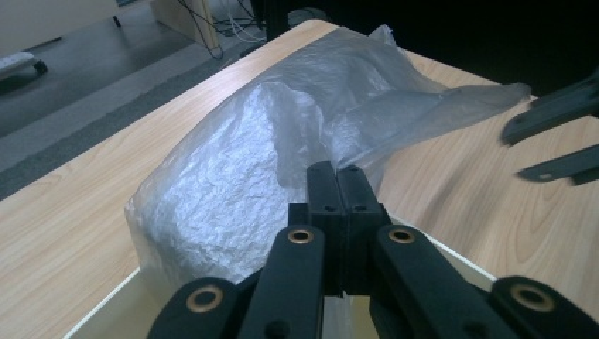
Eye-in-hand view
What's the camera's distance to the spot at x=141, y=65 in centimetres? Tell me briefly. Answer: Estimated at 155 centimetres.
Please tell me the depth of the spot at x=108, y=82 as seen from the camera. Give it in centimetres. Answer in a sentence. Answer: The depth is 147 centimetres.
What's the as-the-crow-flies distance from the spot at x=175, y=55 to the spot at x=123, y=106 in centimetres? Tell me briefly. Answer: Around 42 centimetres.
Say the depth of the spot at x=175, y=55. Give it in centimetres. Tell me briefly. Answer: 160 centimetres or so.
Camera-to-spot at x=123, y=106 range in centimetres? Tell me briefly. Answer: Maybe 136 centimetres.
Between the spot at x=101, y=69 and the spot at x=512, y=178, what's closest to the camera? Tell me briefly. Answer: The spot at x=512, y=178.
